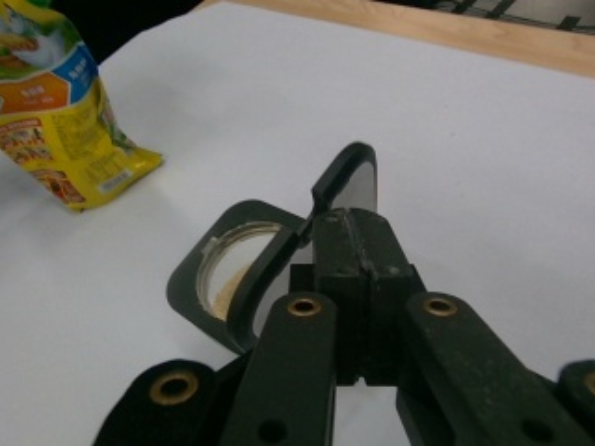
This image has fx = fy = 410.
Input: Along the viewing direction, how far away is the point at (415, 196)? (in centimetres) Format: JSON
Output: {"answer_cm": 29.8}
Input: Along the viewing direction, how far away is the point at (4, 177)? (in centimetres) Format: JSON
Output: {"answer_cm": 46.5}
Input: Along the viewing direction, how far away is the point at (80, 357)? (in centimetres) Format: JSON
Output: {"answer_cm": 30.1}
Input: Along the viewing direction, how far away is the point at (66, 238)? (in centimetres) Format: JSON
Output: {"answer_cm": 38.1}
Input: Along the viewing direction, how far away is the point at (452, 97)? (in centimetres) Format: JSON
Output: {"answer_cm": 34.6}
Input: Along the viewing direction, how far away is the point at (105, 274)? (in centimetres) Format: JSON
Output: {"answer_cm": 34.2}
